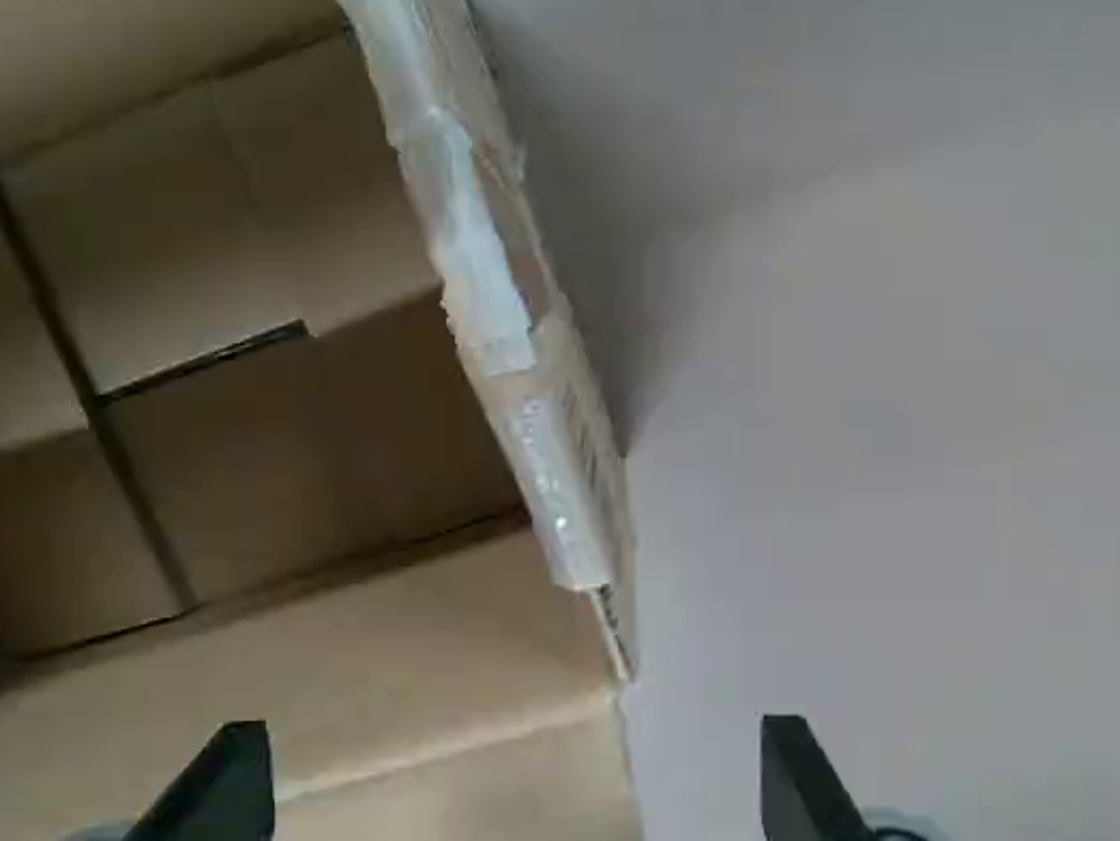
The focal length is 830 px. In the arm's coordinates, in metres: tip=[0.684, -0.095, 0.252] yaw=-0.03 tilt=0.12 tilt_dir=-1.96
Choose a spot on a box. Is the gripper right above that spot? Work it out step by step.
Box: pixel (249, 445)
Going straight down, the gripper lands at: (573, 435)
Gap right in the picture ≈ -0.154 m
Gap up in the picture ≈ -0.006 m
Picture right, in the arm's axes = (cos(yaw), sin(yaw)) = (cos(-0.03), sin(-0.03)) = (1.000, -0.030)
Picture up, in the arm's axes = (-sin(yaw), cos(yaw)) = (0.030, 1.000)
Move = gap right * picture right + gap up * picture up = -0.154 * (1.000, -0.030) + (-0.006) * (0.030, 1.000) = (-0.154, -0.001) m
Goal = tip + move = (0.684, -0.095) + (-0.154, -0.001) = (0.530, -0.096) m
Length of the move = sqrt((-0.154)^2 + (-0.001)^2) = 0.154 m
Lined up (within 0.02 m)? 0.154 >= 0.02, so no
